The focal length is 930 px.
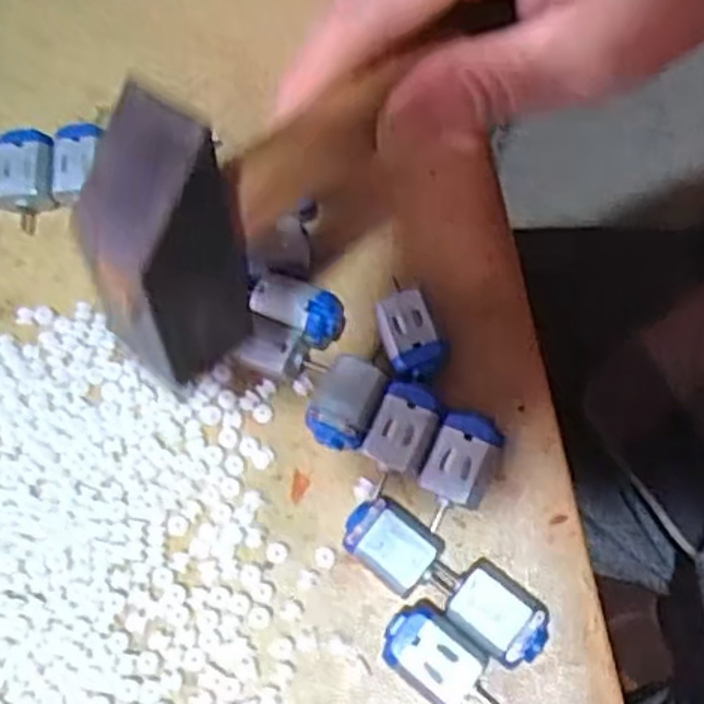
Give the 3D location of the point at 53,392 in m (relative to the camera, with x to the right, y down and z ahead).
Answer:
(-0.096, 0.013, 0.306)

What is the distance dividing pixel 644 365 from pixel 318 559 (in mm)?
186

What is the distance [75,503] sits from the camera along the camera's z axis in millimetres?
294

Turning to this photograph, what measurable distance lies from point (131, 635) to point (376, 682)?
0.238 feet

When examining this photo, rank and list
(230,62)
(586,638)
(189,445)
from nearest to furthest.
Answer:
1. (586,638)
2. (189,445)
3. (230,62)

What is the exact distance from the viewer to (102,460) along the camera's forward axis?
0.298 meters

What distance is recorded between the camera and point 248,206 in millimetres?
215

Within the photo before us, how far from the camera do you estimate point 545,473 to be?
28.5cm

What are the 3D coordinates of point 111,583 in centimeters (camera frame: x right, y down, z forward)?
(-7.1, 6.8, 28.5)

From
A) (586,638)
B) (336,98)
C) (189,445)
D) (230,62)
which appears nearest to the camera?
(336,98)

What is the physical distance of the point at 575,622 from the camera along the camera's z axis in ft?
0.887

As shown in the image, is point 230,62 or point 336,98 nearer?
point 336,98

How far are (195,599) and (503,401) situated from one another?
4.35 inches

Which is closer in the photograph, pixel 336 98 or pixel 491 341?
pixel 336 98

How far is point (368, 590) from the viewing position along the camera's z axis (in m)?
0.278

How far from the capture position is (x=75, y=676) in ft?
0.908

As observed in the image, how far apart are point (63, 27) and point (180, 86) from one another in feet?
0.174

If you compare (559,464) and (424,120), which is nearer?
(424,120)

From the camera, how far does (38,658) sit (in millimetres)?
279

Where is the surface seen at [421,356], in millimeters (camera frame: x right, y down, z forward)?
(21, 1, 286)

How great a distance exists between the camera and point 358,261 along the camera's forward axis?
0.312 m

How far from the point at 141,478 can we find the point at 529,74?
168 millimetres
